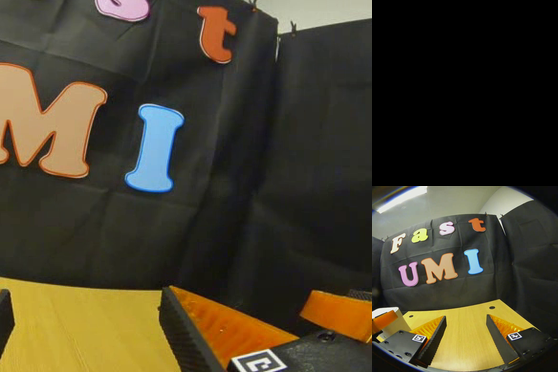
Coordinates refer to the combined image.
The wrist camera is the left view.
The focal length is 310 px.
Question: I'd like the distance from the camera to pixel 86,99. Reply in plain English.
Answer: It's 767 mm away.

Question: pixel 0,208 or pixel 180,123 nearer to camera
Reply in plain English.
Answer: Pixel 0,208 is nearer the lens.

Question: Camera-to-pixel 256,142 range? Reply in plain English.
Answer: About 1095 mm from the camera.

